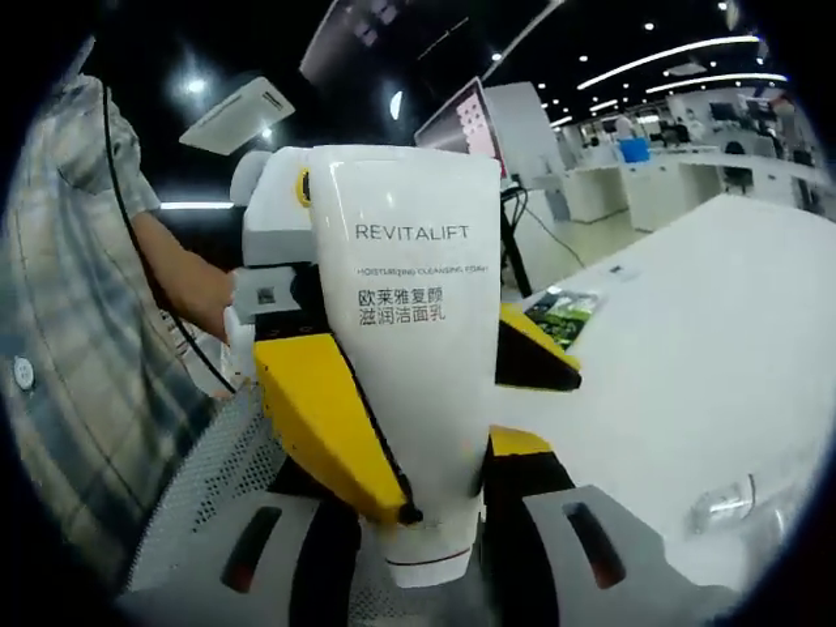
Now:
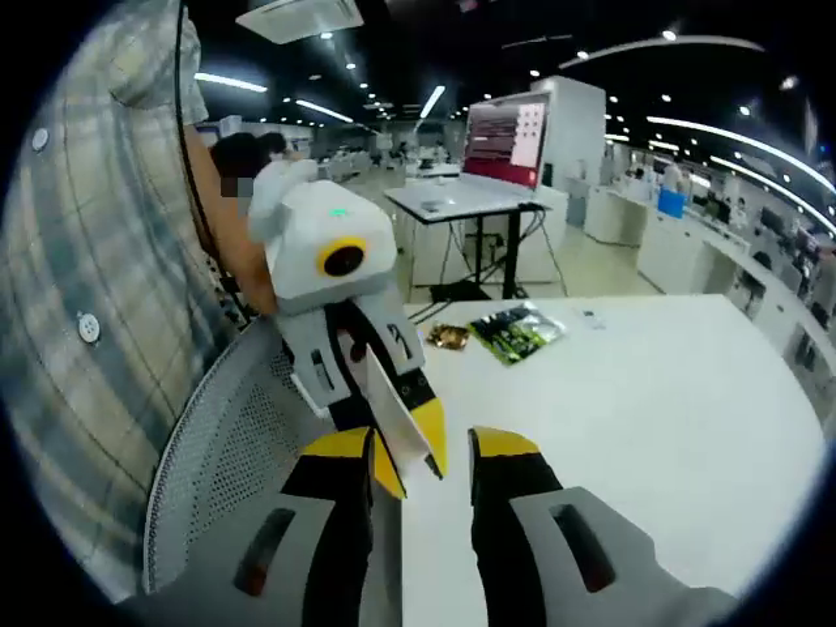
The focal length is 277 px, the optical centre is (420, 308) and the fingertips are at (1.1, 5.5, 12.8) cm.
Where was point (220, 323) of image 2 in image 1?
[191, 396]
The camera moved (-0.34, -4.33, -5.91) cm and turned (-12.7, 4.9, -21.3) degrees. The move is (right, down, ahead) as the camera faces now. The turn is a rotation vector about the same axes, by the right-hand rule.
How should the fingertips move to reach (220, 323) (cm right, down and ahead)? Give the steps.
Same point in image 1: (191, 396)
Lens distortion: large, but it mostly cancels out here
Without the rotation = (191, 396) rotated by (12.7, -4.9, 21.3) degrees = (145, 239)
Shift in y = 239 - 323 = -84 px
Pixels from centre = 239 - 308 = -69 px
Depth = (focal length * move down - pixels from centre * move ahead) / shift = (277 * (-4.33) - (-69) * (-5.91)) / (-84) = (-1199.41 - 407.79) / (-84) = -1607.2 / (-84) = 19.1 cm
Right of the camera: about -17.1 cm
Down from the camera: about 1.3 cm
From the fingertips = (right, down, depth) - fingertips = (-17.1, 1.3, 19.1) - (1.1, 5.5, 12.8) = (-18.2, -4.2, 6.3) cm
If I closed now, would that point be between the fingertips? no
